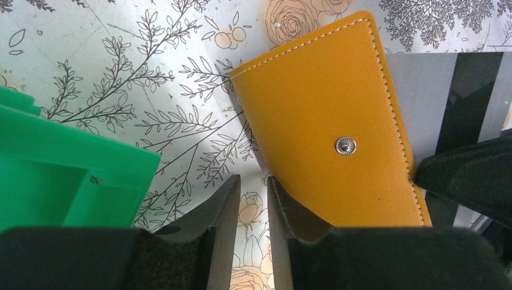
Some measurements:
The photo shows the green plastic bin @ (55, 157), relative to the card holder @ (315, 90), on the left.
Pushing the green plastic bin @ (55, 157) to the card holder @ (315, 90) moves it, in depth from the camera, farther
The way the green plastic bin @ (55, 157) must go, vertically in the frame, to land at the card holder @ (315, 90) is up.
